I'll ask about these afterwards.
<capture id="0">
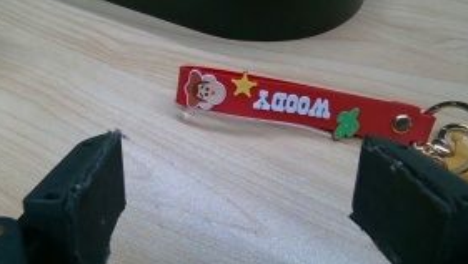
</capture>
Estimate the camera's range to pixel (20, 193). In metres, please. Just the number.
0.132
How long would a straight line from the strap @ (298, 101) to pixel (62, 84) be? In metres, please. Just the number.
0.112
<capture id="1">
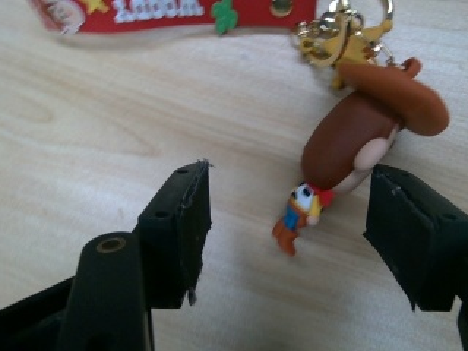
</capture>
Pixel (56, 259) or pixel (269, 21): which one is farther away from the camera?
pixel (56, 259)
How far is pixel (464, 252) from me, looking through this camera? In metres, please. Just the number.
0.065
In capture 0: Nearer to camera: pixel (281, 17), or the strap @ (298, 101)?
strap @ (298, 101)
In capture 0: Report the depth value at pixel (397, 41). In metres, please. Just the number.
0.211
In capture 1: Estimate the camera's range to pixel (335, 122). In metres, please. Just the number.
0.099
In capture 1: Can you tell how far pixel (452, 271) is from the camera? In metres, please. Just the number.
0.067
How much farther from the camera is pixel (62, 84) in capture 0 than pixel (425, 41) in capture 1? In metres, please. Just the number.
0.056
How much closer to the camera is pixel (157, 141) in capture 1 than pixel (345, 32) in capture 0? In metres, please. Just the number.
0.078
